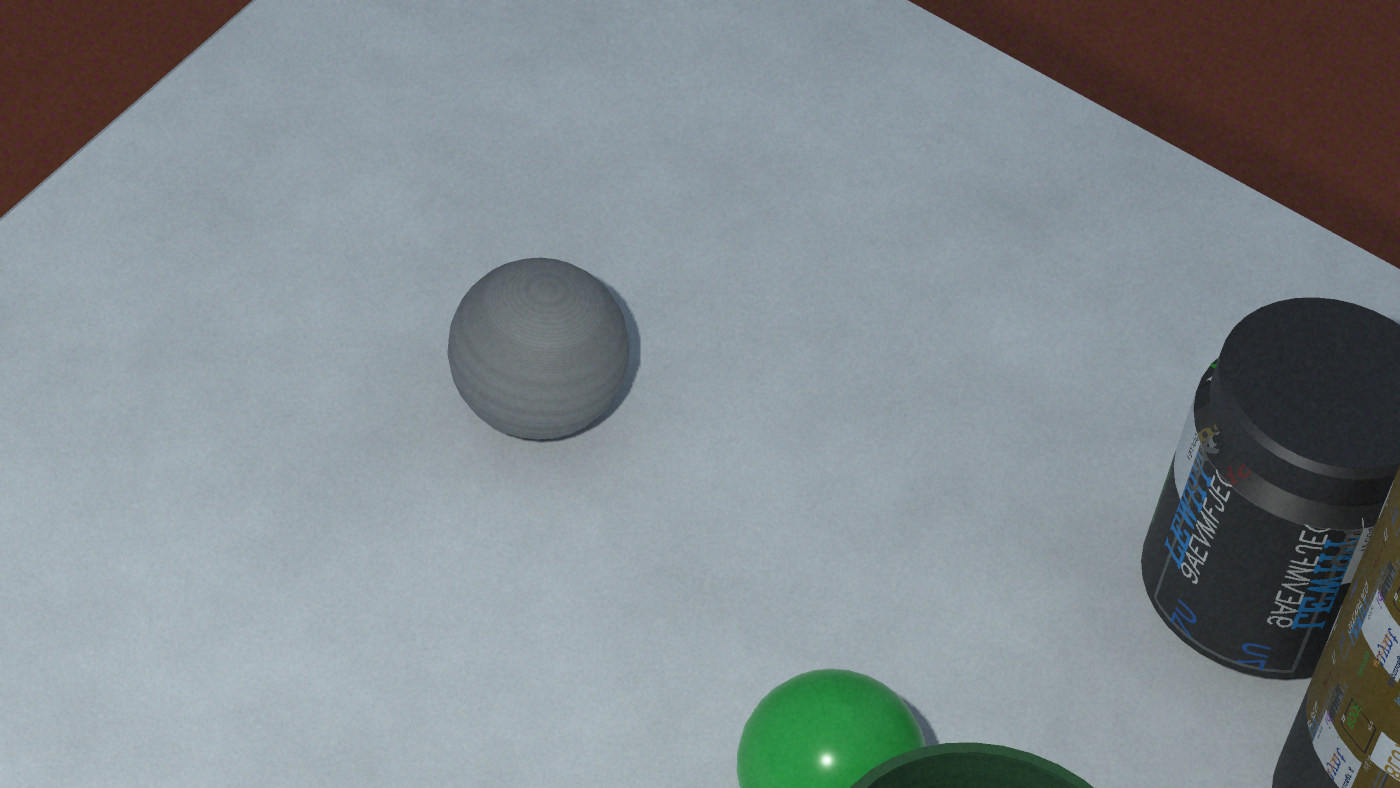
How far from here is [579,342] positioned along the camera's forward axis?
43.40 inches

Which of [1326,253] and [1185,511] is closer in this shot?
[1185,511]

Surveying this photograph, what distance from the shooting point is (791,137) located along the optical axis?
123.0 centimetres

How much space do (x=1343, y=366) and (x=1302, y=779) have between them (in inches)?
4.43

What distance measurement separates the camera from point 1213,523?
107.6 centimetres

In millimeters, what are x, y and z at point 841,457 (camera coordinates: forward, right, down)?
(1148, 41, 19)

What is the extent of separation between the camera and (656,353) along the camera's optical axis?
1.165 m

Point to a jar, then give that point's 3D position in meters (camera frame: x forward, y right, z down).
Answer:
[1277, 485], at (1.053, 0.155, 0.025)

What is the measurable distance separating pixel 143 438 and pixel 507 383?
107 millimetres

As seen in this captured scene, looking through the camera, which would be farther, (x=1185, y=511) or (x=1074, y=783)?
(x=1185, y=511)

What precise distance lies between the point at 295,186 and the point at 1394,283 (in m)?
0.342

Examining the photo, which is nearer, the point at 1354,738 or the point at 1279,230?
the point at 1354,738

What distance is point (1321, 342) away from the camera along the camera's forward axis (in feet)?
3.518

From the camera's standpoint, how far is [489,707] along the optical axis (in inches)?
42.28

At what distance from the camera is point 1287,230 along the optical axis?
1.231 m

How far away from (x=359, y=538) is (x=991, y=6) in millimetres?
1142

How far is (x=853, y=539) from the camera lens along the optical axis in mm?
1128

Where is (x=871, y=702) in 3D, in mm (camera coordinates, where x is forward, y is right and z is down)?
(1029, 45, 81)
